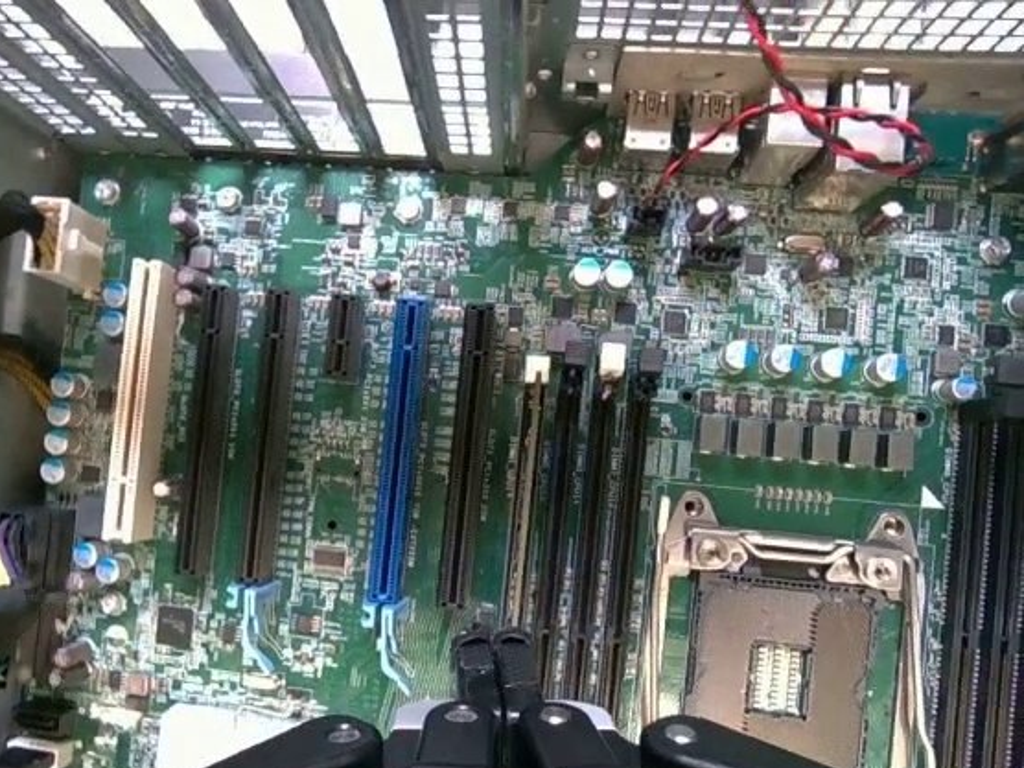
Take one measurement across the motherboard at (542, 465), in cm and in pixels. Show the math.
Real span ≈ 27.2 cm
Edges: (45, 478), (957, 456)
Span in pixels = √((957 − 45)² + (478 − 456)²) = 912 px
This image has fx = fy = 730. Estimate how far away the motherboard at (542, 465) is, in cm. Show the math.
Distance from the camera = focal length × real span ÷ span in pixels = 730 × 27.2 ÷ 912 = 21.8 cm
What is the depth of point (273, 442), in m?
0.222
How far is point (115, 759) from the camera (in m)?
0.230
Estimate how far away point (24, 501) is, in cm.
23.1
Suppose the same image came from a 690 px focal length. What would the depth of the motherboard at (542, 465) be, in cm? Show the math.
Distance from the camera = focal length × real span ÷ span in pixels = 690 × 27.2 ÷ 912 = 20.6 cm
